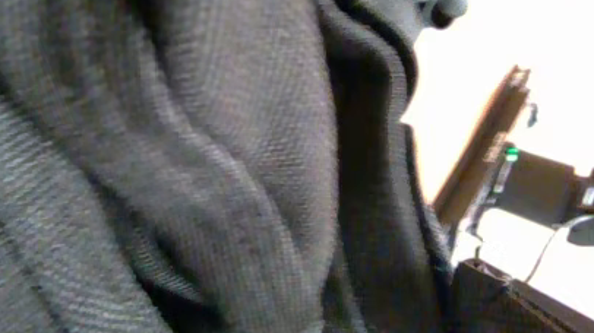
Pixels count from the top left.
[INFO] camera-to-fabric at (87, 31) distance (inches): 2.4
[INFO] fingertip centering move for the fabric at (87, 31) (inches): 0.7 left and 2.1 up
